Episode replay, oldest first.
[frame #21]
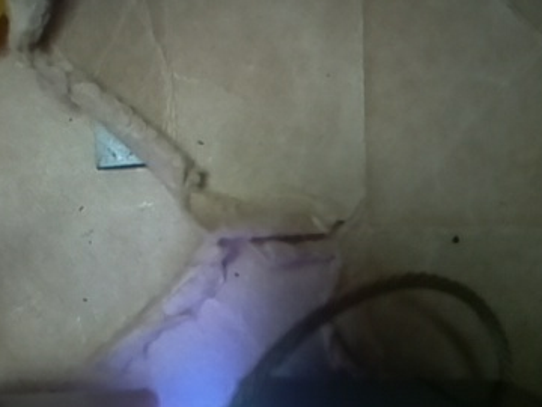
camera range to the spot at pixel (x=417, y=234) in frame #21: 72 mm
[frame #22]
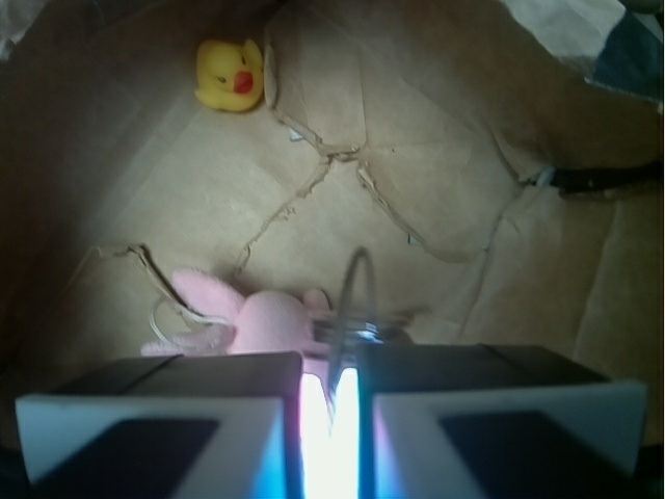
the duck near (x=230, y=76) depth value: 146 mm
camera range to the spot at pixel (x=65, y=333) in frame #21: 63 mm
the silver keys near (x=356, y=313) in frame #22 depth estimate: 170 mm
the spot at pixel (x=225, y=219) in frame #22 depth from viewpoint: 172 mm
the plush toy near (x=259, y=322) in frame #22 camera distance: 134 mm
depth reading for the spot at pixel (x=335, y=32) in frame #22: 166 mm
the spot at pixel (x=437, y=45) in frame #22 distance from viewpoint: 156 mm
